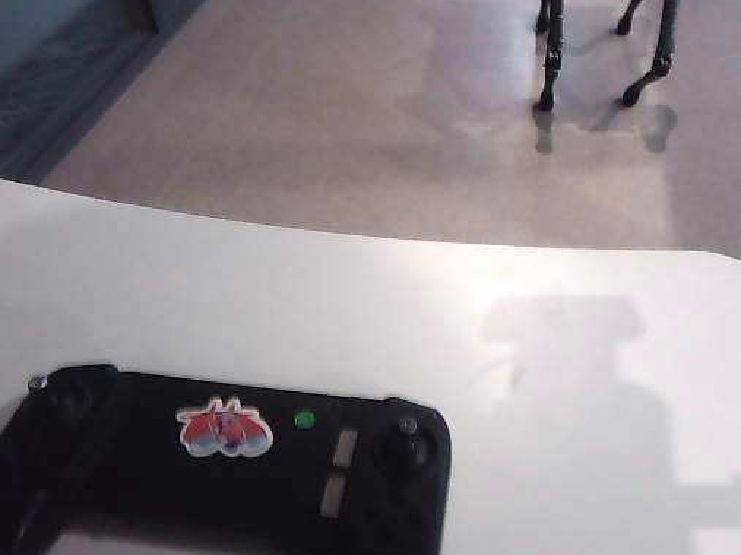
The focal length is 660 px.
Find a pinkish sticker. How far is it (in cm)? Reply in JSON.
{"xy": [230, 428], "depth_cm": 32.4}
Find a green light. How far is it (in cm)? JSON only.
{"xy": [304, 418], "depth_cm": 32.8}
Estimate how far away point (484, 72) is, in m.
1.968
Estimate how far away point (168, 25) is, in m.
2.143
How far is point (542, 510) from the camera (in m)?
0.324
